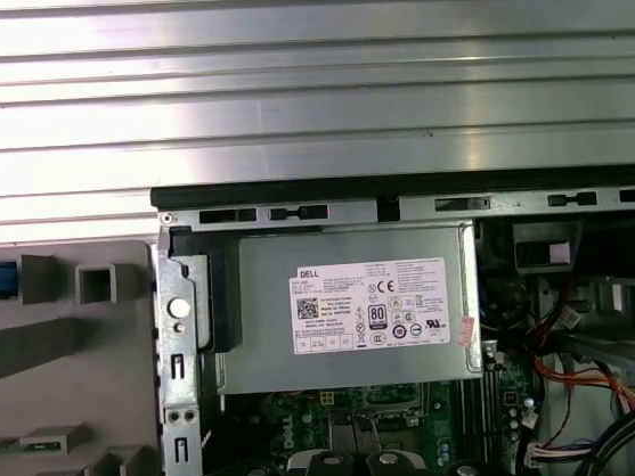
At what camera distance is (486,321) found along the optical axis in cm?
35.7

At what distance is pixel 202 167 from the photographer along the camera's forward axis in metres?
0.385

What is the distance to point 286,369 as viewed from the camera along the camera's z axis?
219mm

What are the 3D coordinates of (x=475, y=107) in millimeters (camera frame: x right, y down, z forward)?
(137, -113, 389)

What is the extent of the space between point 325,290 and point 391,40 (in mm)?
267

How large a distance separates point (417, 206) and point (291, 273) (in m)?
0.069

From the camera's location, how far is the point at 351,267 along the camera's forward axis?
0.222 meters

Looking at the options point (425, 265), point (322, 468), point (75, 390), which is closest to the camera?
point (322, 468)

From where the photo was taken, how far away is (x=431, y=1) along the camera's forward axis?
394 mm

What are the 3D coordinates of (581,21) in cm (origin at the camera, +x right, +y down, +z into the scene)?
(23.3, -19.1, 39.4)

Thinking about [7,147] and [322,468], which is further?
[7,147]

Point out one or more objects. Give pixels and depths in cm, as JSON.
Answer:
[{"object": "holder", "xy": [64, 349], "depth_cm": 35.7}, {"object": "power supply", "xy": [355, 310], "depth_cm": 22.1}]

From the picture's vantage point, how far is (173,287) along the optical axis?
207 millimetres

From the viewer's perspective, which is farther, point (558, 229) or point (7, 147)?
point (7, 147)

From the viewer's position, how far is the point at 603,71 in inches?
15.40

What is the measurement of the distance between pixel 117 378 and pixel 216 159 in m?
0.199

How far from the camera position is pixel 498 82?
390 millimetres

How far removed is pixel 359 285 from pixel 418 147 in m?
0.204
